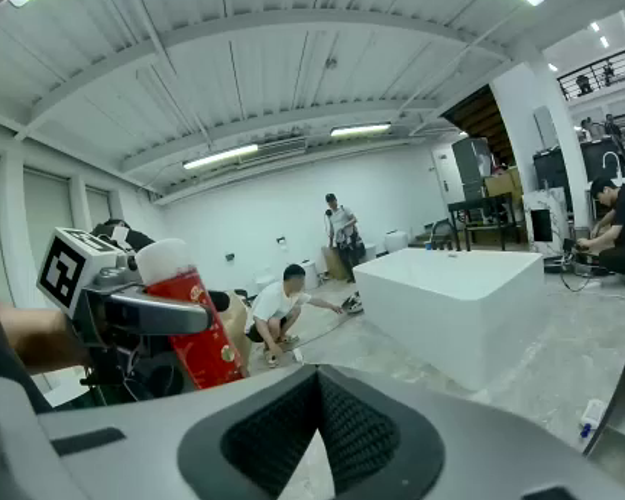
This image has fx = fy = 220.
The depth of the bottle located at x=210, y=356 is 0.19 m.
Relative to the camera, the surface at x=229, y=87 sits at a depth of 2.12 m.
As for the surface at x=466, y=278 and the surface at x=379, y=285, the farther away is the surface at x=379, y=285.
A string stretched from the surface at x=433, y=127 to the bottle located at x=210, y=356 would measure 6.10 m.
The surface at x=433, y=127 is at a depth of 4.51 m.
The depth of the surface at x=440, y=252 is 1.84 m.
